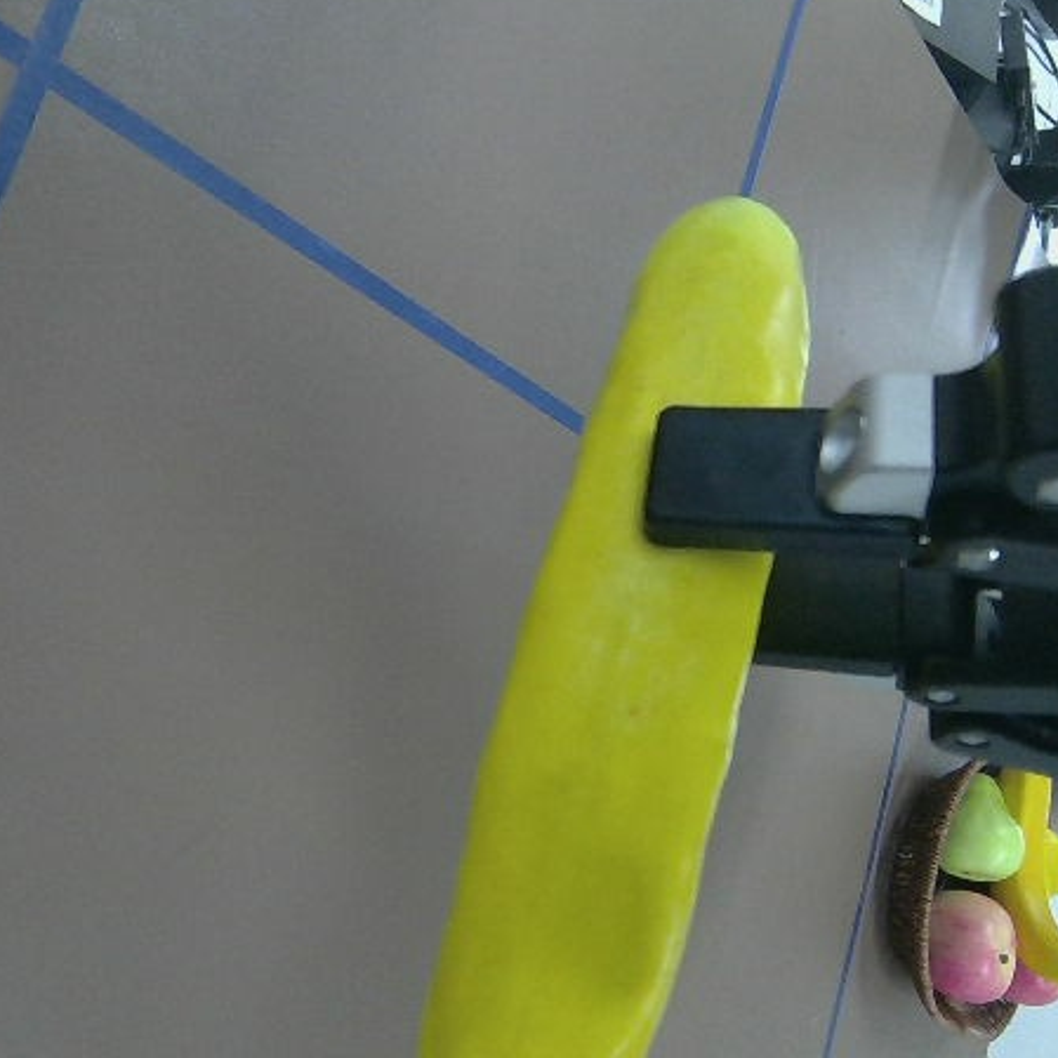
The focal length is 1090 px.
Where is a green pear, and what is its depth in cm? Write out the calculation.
Location: (986, 844)
Opposite edges: (969, 880), (1003, 805)
Apparent size = √((1003 − 969)² + (880 − 805)²) = 82 px
Physical size ≈ 6.6 cm
Distance from the camera = focal length × physical size ÷ apparent size = 1090 × 6.6 ÷ 82 = 87.7 cm
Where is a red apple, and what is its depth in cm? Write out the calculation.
Location: (971, 934)
Opposite edges: (971, 891), (971, 1002)
Apparent size = 1002 − 891 = 111 px
Physical size ≈ 8.5 cm
Distance from the camera = focal length × physical size ÷ apparent size = 1090 × 8.5 ÷ 111 = 83.5 cm
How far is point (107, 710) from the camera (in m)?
0.39
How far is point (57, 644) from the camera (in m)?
0.37
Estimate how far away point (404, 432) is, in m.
0.47
